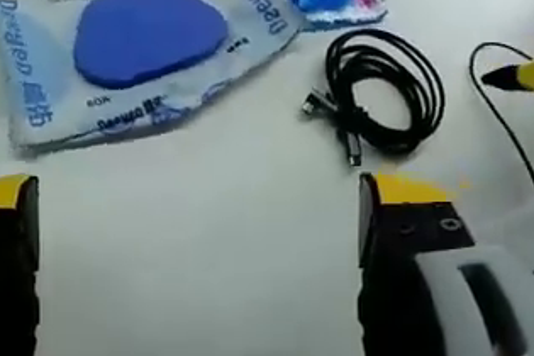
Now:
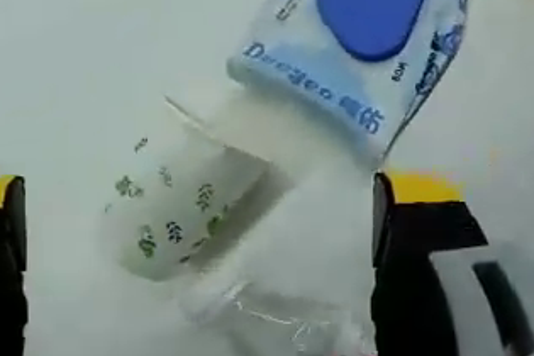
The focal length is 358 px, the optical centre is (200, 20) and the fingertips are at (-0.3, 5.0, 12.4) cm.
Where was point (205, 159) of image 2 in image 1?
out of view
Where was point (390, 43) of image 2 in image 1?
[109, 76]
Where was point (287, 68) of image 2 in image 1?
[13, 29]
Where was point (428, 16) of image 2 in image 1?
[165, 81]
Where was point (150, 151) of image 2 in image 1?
out of view
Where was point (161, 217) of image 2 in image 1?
out of view
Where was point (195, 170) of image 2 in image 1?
out of view
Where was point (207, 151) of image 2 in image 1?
out of view
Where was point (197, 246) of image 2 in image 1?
out of view
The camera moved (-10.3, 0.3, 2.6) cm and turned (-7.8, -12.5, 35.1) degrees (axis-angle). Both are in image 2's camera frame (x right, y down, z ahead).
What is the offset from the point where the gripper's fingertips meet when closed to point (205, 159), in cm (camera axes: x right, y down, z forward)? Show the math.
Match in image 1: out of view, so can't triangulate
Depth ≈ 13.8 cm
Right of the camera ≈ 0.2 cm
Down from the camera ≈ 5.7 cm
From the fingertips = (right, down, depth) - fingertips = (0.2, 5.7, 13.8) - (-0.3, 5.0, 12.4) = (0.5, 0.7, 1.4) cm
Is that point where the fingertips would close? maybe
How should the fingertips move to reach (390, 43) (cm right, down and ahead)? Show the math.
Match in image 1: (109, 76)
Lens distortion: too large to triangulate
Depth ≈ 19.1 cm
Right of the camera ≈ 11.3 cm
Down from the camera ≈ 1.3 cm
From the fingertips = (right, down, depth) - fingertips = (11.3, 1.3, 19.1) - (-0.3, 5.0, 12.4) = (11.6, -3.7, 6.7) cm
Is that point where the fingertips would close? no
